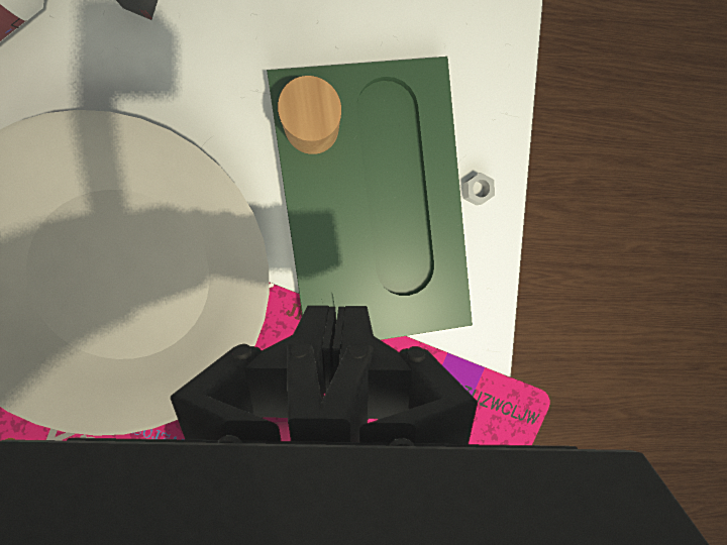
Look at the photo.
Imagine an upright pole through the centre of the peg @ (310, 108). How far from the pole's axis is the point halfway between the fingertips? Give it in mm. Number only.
102

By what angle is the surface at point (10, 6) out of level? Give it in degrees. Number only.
87

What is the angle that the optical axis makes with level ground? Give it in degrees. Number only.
81

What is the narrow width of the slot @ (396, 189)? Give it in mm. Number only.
41

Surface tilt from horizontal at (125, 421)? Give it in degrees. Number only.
29

